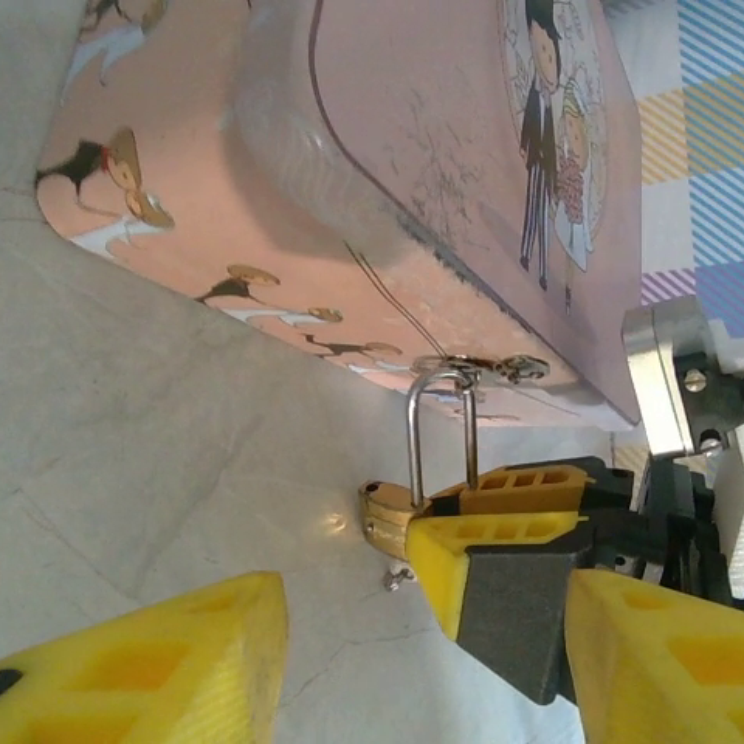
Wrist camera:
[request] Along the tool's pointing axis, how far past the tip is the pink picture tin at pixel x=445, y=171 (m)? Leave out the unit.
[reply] 0.072
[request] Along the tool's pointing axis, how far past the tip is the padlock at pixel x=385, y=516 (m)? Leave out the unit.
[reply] 0.116
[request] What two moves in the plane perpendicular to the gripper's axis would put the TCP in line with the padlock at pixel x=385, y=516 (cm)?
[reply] left by 1.4; down by 7.7
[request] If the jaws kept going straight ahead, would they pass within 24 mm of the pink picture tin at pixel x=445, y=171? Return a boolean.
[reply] False
